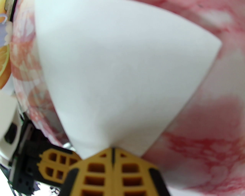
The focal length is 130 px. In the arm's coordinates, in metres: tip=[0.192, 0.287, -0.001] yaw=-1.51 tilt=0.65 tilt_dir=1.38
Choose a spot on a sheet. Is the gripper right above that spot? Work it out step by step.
Sheet: at (114, 76)
Spot straight below the gripper: (119, 153)
Offset right in the picture ≈ 0.001 m
Offset up in the picture ≈ 0.062 m
Picture right, in the arm's axes = (cos(yaw), sin(yaw)) = (cos(-1.51), sin(-1.51)) = (0.061, -0.998)
Picture up, in the arm's axes = (-sin(yaw), cos(yaw)) = (0.998, 0.061)
Move = offset right × picture right + offset up × picture up = 0.001 × (0.061, -0.998) + 0.062 × (0.998, 0.061) = (0.062, 0.003) m
Target = tip + move = (0.192, 0.287) + (0.062, 0.003) = (0.254, 0.290) m
Length of the move = √(0.062² + 0.003²) = 0.062 m
Lined up (within 0.02 m)? 0.062 ≥ 0.02, so no
